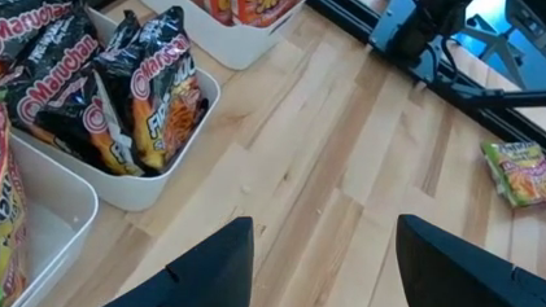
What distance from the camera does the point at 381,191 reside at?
545mm

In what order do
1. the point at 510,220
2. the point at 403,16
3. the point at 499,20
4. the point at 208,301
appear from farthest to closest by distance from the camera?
the point at 499,20
the point at 403,16
the point at 510,220
the point at 208,301

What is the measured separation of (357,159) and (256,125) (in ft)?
0.47

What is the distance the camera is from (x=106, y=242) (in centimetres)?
37.9

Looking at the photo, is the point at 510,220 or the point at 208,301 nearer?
the point at 208,301

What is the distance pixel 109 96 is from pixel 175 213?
14.9 cm

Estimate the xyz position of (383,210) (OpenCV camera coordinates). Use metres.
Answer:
(0.140, 0.072, 0.527)

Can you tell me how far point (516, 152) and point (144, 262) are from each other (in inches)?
22.67

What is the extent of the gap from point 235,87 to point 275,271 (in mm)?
242

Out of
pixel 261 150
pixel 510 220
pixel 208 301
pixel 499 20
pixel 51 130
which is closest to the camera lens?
pixel 208 301

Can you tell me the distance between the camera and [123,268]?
0.37m

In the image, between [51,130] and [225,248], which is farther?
[51,130]

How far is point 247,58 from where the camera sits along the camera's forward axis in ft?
1.80

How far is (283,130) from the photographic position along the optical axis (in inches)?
21.08

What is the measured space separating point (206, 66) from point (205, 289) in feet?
1.65

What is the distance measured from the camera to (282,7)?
520 millimetres

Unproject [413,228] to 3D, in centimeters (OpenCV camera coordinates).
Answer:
(3.2, 1.7, 9.6)

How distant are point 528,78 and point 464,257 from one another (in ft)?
10.71

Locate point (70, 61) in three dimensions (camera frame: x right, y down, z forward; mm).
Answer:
(-172, -78, 362)

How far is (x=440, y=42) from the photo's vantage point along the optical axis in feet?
2.43

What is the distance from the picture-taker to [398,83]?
2.264ft

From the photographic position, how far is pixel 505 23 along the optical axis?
2654 mm

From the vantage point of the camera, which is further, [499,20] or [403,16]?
[499,20]
